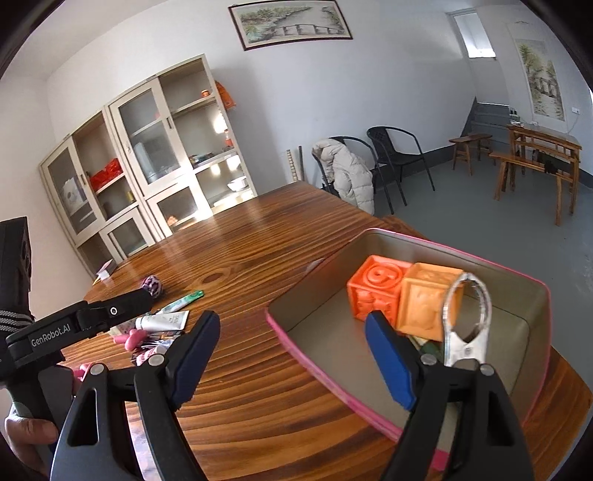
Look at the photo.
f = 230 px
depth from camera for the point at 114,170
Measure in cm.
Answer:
132.4 cm, roughly.
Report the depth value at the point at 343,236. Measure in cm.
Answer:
It's about 40.4 cm away.
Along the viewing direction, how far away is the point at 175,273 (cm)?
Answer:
49.6 cm from the camera.
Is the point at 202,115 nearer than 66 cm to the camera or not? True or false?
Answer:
False
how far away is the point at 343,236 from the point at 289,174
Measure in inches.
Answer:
Around 72.0 in.
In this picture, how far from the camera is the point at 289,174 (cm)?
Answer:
I'd estimate 208.6 cm.
